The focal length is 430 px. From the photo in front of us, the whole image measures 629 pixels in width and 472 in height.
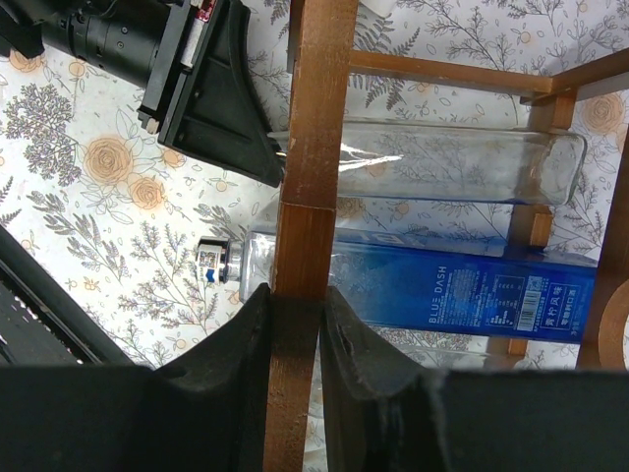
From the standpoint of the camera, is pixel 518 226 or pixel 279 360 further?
pixel 518 226

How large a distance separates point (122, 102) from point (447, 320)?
0.311 metres

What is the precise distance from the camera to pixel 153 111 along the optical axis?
0.866ft

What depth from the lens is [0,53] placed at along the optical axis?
0.279 meters

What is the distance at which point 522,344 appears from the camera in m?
0.363

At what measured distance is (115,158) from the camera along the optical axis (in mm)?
356

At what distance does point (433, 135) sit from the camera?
1.060 feet

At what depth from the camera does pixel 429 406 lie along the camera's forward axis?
32 millimetres

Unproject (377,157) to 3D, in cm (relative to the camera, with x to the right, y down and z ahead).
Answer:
(4.6, -5.7, 31.3)

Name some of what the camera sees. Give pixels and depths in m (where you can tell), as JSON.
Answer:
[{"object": "wine rack", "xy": [316, 118], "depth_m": 0.126}, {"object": "deep blue bottle", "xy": [460, 285], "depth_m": 0.301}, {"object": "clear glass bottle", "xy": [460, 162]}]

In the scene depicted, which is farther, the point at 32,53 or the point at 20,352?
the point at 20,352

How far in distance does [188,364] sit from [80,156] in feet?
1.116

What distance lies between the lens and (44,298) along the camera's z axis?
1.215 ft

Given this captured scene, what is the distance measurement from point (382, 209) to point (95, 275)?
0.261 metres

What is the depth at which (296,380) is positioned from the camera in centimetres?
13.2

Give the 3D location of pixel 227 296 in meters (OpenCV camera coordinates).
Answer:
(-0.079, 0.055, 0.380)

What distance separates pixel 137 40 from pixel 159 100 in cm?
3.9

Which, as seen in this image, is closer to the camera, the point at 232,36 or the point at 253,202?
the point at 232,36
